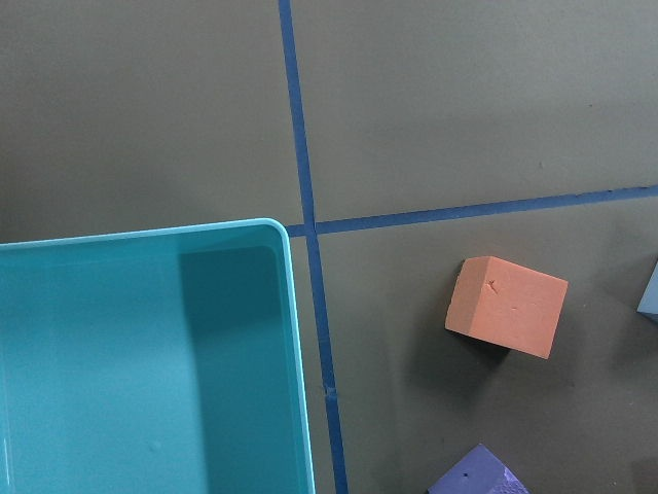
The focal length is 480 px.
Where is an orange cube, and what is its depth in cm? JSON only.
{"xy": [506, 304], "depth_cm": 35.1}
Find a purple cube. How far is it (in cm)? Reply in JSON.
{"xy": [478, 473], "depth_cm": 37.2}
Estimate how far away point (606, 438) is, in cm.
41.2
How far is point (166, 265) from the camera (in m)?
0.385
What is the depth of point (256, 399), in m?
0.387
